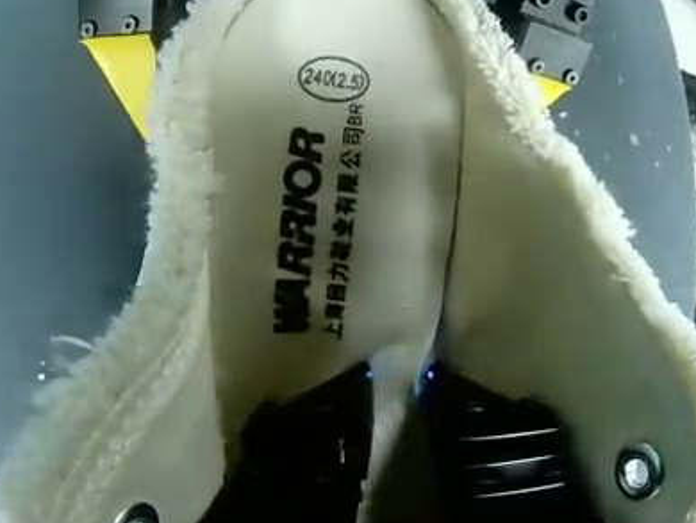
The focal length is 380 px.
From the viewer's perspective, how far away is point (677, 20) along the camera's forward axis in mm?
944

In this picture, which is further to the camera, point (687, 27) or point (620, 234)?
point (687, 27)

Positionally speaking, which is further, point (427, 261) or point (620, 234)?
point (427, 261)

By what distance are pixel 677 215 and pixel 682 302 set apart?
4.9cm

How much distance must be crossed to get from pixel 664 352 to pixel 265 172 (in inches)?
3.60

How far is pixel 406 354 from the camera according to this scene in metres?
0.103

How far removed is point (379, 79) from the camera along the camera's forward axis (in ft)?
0.287

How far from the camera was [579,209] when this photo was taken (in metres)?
0.059

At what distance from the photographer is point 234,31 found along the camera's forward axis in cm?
7.8

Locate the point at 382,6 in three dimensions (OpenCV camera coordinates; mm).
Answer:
(7, -67, 83)

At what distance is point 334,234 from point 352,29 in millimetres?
54

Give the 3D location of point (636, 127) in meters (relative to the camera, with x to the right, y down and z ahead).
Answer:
(0.130, -0.060, 0.127)

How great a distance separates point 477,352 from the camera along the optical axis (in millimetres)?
93

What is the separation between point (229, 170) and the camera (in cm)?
8.8

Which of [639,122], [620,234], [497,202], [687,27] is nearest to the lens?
[620,234]

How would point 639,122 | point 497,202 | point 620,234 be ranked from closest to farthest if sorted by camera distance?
point 620,234 < point 497,202 < point 639,122

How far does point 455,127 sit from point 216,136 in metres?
0.061

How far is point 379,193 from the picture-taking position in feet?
0.312

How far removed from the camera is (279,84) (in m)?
0.085

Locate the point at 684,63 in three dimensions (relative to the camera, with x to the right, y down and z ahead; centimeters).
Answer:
(142.7, -85.0, 96.4)

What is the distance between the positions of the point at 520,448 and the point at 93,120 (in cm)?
15.3

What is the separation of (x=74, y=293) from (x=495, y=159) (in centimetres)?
13.8

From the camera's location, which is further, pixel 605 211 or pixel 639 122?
pixel 639 122
